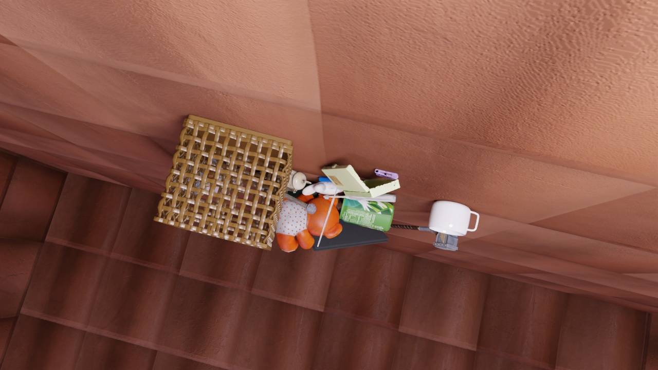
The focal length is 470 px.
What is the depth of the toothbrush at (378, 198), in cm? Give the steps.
Edge pixels: (324, 198), (396, 198)
Actual span parallel to the image plane ≈ 18.4 cm
Apparent span = 396 − 324 = 72 px
Distance = focal length × actual span / apparent span = 470 × 18.4 / 72 = 120.1 cm
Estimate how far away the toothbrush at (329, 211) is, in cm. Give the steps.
Edge pixels: (325, 182), (318, 246)
Actual span parallel to the image plane ≈ 15.0 cm
Apparent span = √((325 − 318)² + (246 − 182)²) = 64 px
Distance = focal length × actual span / apparent span = 470 × 15.0 / 64 = 110.2 cm
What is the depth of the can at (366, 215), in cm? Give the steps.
Edge pixels: (341, 207), (392, 219)
Actual span parallel to the image plane ≈ 15.1 cm
Apparent span = √((392 − 341)² + (219 − 207)²) = 52 px
Distance = focal length × actual span / apparent span = 470 × 15.1 / 52 = 136.5 cm
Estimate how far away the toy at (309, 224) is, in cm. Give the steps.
Edge pixels: (276, 226), (342, 226)
Actual span parallel to the image plane ≈ 17.4 cm
Apparent span = 342 − 276 = 66 px
Distance = focal length × actual span / apparent span = 470 × 17.4 / 66 = 123.9 cm
